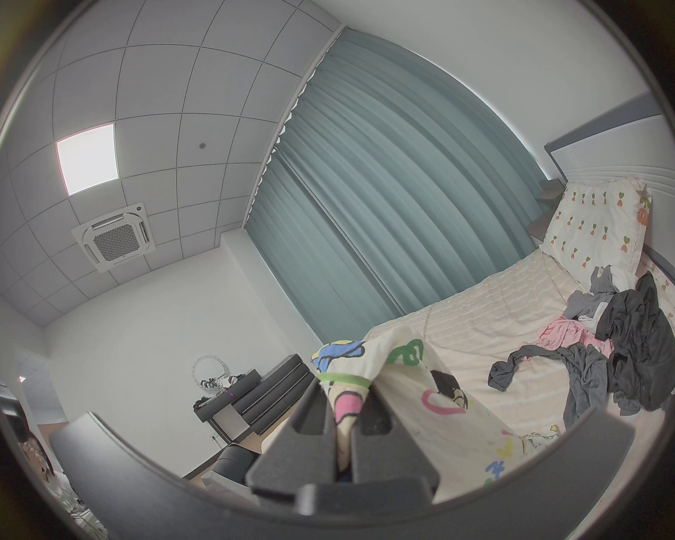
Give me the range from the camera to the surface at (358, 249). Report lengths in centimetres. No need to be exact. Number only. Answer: 187
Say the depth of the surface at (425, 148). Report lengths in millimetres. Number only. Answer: 1161
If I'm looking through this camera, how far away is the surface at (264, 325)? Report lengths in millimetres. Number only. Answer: 2852
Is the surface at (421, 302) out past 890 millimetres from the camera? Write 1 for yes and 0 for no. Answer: 1
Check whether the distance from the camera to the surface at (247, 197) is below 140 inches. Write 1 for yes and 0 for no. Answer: 1
